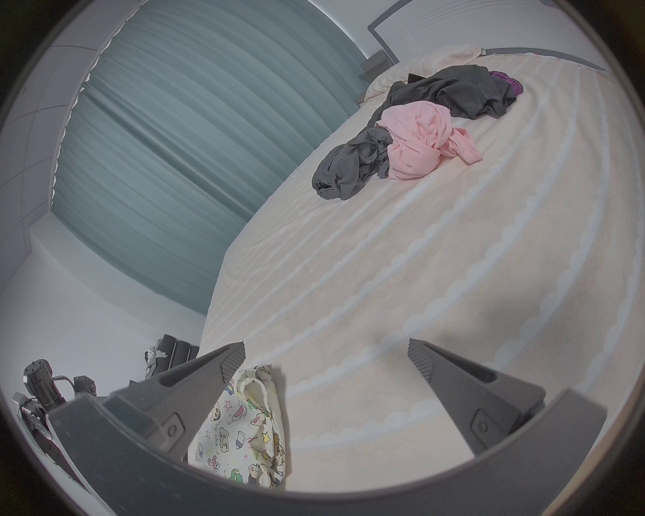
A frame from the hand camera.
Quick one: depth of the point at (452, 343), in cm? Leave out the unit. 12.8
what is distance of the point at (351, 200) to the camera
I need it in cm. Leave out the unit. 37.8
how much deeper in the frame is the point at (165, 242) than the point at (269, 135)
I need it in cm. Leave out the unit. 23.7
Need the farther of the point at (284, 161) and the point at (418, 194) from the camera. point at (284, 161)
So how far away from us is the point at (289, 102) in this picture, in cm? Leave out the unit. 106.4
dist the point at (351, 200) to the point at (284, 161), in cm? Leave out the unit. 123.2
